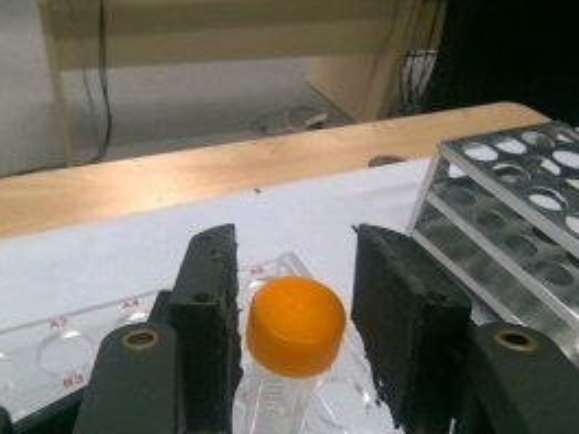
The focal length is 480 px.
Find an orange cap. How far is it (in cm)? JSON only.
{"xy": [297, 310], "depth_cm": 9.0}
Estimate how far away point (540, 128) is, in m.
0.29
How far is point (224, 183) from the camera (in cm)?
38.5
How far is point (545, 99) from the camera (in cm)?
116.0
